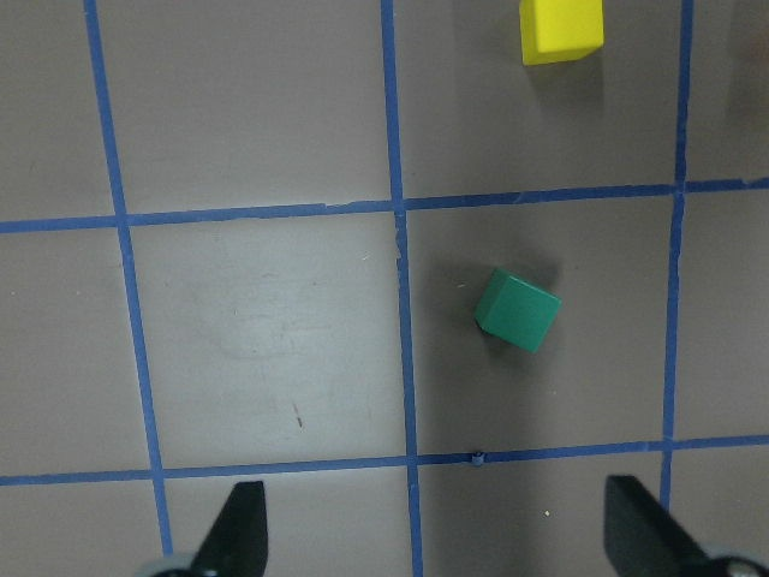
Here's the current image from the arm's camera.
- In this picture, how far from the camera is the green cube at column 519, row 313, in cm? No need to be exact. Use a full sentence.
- From the viewpoint of this photo, the green cube at column 519, row 313 is 44 cm away.
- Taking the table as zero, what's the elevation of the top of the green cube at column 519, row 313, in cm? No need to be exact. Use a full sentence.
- Measured up from the table, the highest point of the green cube at column 519, row 313 is at 5 cm.
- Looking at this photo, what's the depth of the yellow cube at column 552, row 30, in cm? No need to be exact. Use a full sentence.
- In this image, the depth of the yellow cube at column 552, row 30 is roughly 41 cm.
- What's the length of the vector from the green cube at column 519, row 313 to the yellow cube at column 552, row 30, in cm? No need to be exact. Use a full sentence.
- distance from the green cube at column 519, row 313 to the yellow cube at column 552, row 30 is roughly 21 cm
